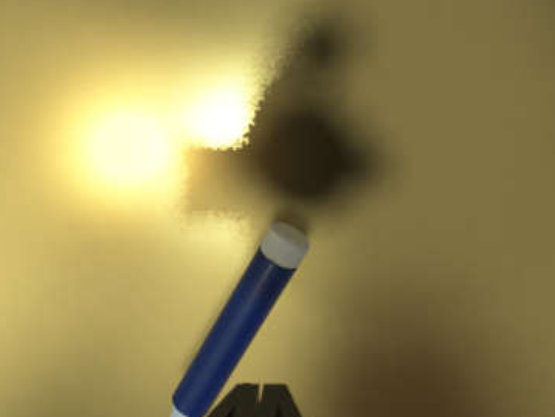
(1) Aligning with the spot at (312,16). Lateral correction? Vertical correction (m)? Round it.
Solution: Right: 0.01 meters, then up: 0.08 meters.
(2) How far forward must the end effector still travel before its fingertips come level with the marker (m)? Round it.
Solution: Approximately 0.06 meters.
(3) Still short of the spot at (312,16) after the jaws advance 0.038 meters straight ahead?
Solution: Yes.
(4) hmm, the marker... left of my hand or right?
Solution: Left.
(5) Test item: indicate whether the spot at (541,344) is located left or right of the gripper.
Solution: Right.
